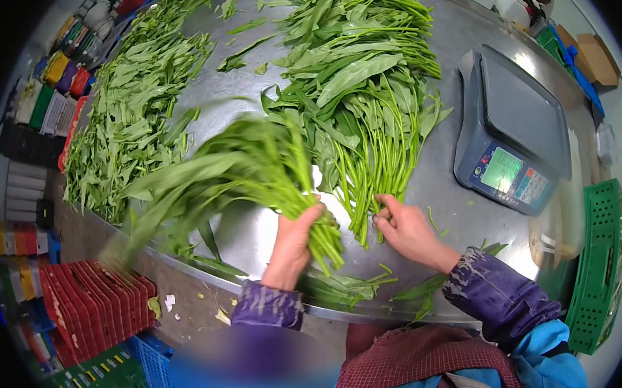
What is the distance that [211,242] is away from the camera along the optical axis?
17.14 inches

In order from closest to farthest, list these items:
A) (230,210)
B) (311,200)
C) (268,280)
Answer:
(268,280)
(311,200)
(230,210)

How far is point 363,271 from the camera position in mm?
398

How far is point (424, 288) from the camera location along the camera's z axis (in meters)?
0.380

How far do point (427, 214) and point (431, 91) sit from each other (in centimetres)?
29.4

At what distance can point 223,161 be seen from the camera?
0.262m

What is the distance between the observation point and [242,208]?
0.439 meters

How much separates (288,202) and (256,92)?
0.298 meters

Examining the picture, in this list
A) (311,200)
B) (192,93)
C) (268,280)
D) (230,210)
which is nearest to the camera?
(268,280)

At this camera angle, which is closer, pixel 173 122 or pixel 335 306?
pixel 335 306

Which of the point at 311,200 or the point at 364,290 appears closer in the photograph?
the point at 311,200

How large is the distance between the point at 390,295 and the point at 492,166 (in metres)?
0.342

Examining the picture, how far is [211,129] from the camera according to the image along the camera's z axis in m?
0.464

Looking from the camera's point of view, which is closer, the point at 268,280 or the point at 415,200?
the point at 268,280

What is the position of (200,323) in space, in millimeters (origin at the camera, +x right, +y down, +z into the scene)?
(-731, 823, 1113)

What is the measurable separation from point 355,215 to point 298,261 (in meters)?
0.139

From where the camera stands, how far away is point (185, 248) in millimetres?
428

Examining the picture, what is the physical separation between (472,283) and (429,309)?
200 mm

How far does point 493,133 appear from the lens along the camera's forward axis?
303 millimetres

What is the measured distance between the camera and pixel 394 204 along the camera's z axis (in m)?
0.306

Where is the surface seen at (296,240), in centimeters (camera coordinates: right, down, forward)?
(-2.1, 6.5, 30.5)

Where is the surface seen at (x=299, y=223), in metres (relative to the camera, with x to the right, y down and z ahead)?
(-0.016, 0.042, 0.313)

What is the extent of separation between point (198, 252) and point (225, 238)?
0.077 meters
